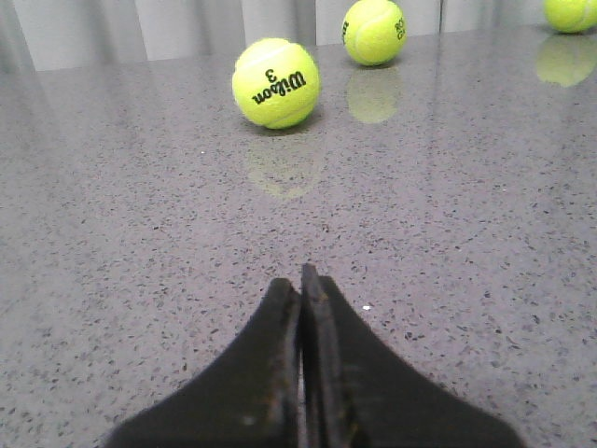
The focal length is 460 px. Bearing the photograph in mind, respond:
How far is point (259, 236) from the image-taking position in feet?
0.792

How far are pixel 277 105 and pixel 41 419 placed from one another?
242mm

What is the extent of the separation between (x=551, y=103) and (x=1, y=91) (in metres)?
0.595

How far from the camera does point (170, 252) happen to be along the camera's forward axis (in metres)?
0.237

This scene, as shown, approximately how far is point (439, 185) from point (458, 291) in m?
0.091

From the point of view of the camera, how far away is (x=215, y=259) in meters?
0.228

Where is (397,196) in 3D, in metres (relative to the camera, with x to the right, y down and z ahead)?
(0.057, -0.004, 0.263)

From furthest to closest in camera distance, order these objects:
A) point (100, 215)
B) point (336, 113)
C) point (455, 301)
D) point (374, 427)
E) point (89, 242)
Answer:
1. point (336, 113)
2. point (100, 215)
3. point (89, 242)
4. point (455, 301)
5. point (374, 427)

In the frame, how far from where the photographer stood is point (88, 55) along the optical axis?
624 millimetres

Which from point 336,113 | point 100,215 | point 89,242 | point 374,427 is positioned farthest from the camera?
point 336,113

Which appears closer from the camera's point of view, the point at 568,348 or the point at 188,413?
the point at 188,413

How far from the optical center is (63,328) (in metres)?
0.197

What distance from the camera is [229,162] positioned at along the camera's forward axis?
12.75 inches

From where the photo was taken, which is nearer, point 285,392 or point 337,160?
point 285,392

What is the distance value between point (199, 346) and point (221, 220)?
91 mm

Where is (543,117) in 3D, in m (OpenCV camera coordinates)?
(0.179, -0.063, 0.339)

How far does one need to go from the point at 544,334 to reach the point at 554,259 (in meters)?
0.048

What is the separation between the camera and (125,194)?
0.297m

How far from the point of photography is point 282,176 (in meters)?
0.298

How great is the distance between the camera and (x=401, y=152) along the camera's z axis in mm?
311

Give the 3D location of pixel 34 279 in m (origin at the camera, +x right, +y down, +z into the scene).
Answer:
(-0.131, 0.038, 0.228)

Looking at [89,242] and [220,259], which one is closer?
[220,259]

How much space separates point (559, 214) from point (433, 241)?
0.068 meters
